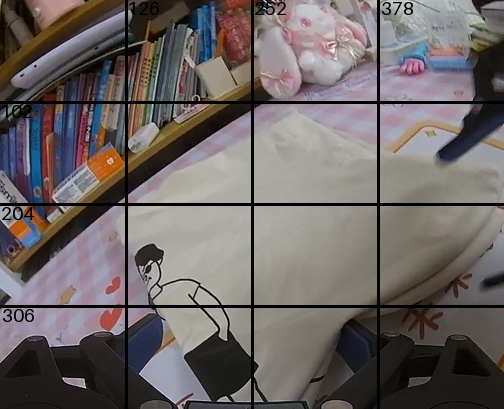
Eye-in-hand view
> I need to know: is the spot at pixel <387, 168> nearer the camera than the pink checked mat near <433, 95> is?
Yes.
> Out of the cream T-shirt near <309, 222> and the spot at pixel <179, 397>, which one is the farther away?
cream T-shirt near <309, 222>
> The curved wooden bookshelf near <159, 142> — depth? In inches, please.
20.7
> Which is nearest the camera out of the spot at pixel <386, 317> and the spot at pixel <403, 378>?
spot at pixel <403, 378>
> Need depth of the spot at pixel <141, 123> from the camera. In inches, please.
22.1
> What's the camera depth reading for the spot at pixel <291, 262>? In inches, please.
8.3
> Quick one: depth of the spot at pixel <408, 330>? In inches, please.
6.2
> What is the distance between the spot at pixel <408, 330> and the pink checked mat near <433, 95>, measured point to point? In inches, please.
13.4
